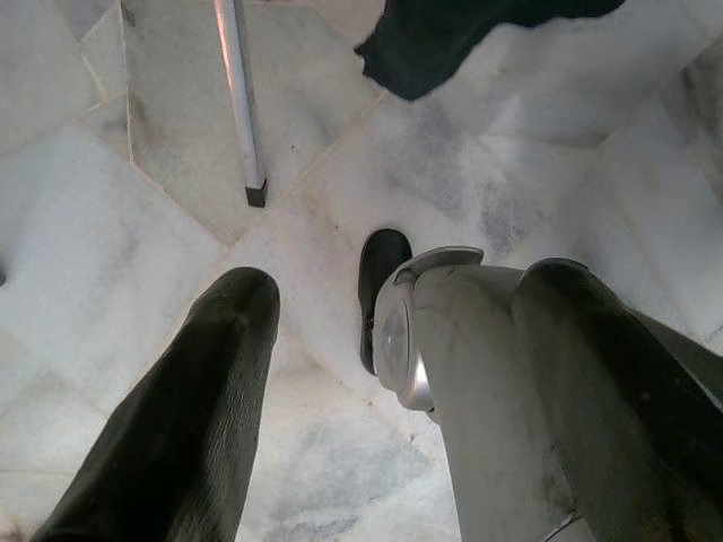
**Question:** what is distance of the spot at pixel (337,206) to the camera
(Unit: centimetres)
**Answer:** about 58.9 centimetres

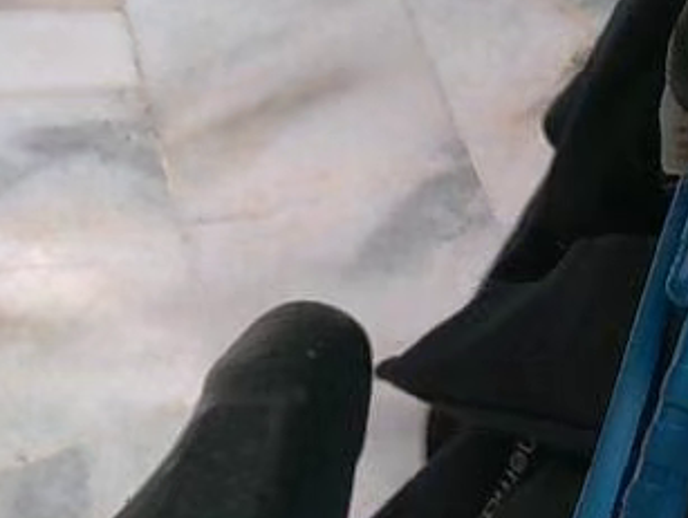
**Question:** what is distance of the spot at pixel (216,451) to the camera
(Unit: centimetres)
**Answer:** about 7.1 centimetres

